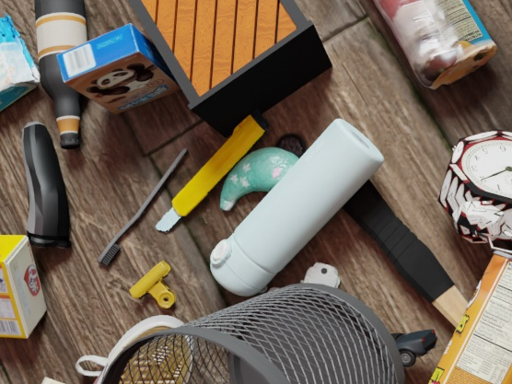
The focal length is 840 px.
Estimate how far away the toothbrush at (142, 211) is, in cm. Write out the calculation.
Edge pixels: (187, 150), (101, 265)
Real size across the line of sight ≈ 16.8 cm
Size in pixels = √((187 − 101)² + (265 − 150)²) = 144 px
Distance = focal length × real size / size in pixels = 840 × 16.8 / 144 = 98.0 cm
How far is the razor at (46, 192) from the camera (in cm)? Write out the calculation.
Edge pixels: (43, 124), (49, 246)
Real size across the line of sight ≈ 14.6 cm
Size in pixels = √((49 − 43)² + (246 − 124)²) = 122 px
Distance = focal length × real size / size in pixels = 840 × 14.6 / 122 = 100.5 cm
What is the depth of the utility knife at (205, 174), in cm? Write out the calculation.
Edge pixels: (261, 117), (159, 231)
Real size across the line of sight ≈ 17.2 cm
Size in pixels = √((261 − 159)² + (231 − 117)²) = 153 px
Distance = focal length × real size / size in pixels = 840 × 17.2 / 153 = 94.4 cm
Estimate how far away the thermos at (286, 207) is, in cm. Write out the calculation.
Edge pixels: (364, 135), (223, 287)
Real size across the line of sight ≈ 21.5 cm
Size in pixels = √((364 − 223)² + (287 − 135)²) = 207 px
Distance = focal length × real size / size in pixels = 840 × 21.5 / 207 = 87.2 cm
